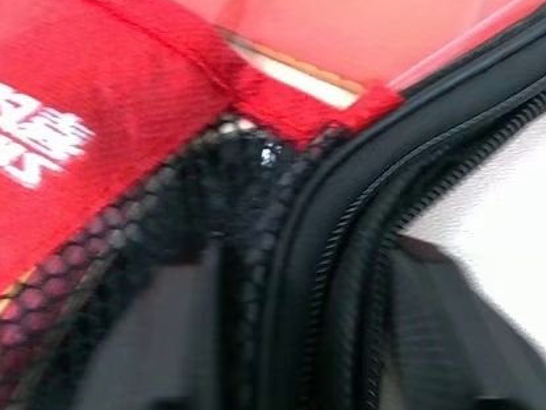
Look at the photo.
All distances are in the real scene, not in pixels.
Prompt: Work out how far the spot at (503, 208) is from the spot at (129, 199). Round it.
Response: 8 centimeters

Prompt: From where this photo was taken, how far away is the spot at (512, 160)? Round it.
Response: 10 centimeters

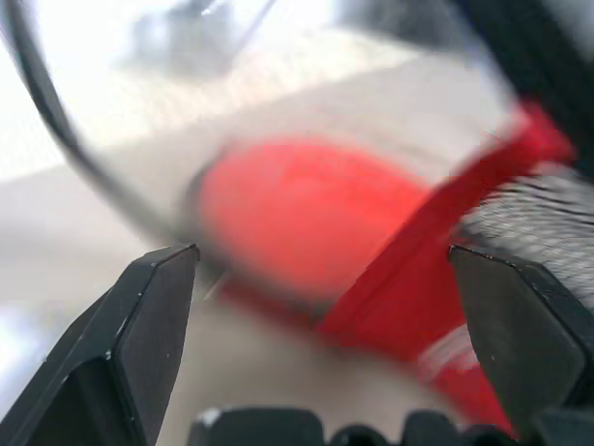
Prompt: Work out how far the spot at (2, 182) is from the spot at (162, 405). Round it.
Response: 27 centimeters

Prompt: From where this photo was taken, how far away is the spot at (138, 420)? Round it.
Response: 6 centimeters

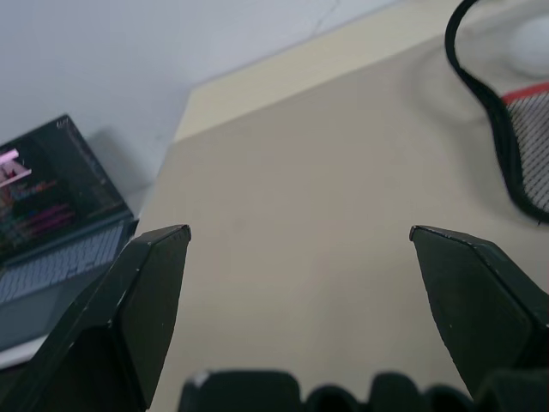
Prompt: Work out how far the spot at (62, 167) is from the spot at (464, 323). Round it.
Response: 74 centimeters

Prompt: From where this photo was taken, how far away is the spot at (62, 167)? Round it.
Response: 65 centimeters

